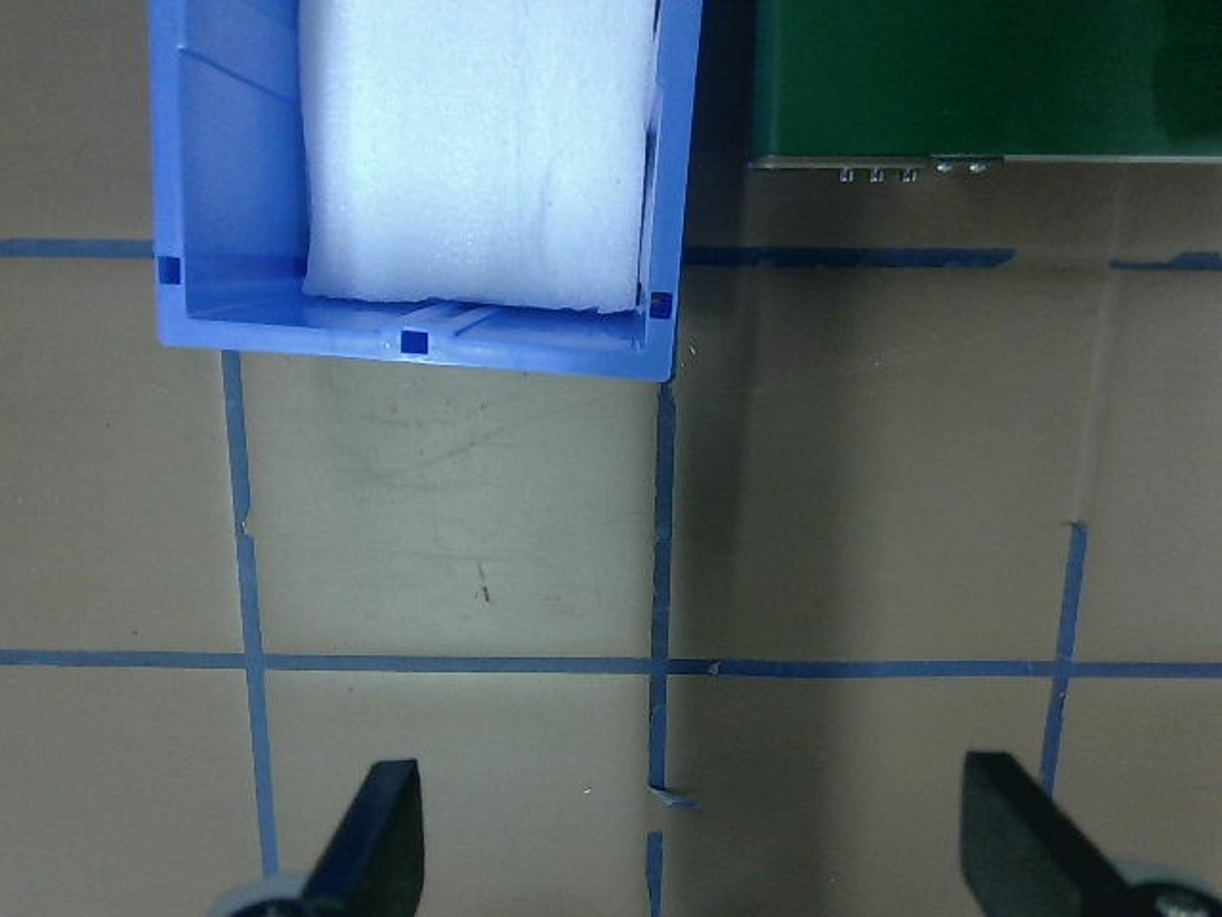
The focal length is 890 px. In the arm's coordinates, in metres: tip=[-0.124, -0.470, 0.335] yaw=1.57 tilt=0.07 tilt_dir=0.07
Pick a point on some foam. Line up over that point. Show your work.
Foam: at (478, 125)
Spot straight below the gripper: (639, 455)
Error right in the image ≈ -0.075 m
Error up in the image ≈ 0.171 m
Image right, in the arm's axes = (cos(yaw), sin(yaw)) = (cos(1.57), sin(1.57)) = (0.001, 1.000)
Image up, in the arm's axes = (-sin(yaw), cos(yaw)) = (-1.000, 0.001)
Move = error right · image right + error up · image up = -0.075 · (0.001, 1.000) + 0.171 · (-1.000, 0.001) = (-0.171, -0.075) m
Target = tip + move = (-0.124, -0.470) + (-0.171, -0.075) = (-0.295, -0.545) m
Distance to move = √((-0.171)² + (-0.075)²) = 0.187 m
Lined up already (within 0.02 m)? 0.187 ≥ 0.02, so no
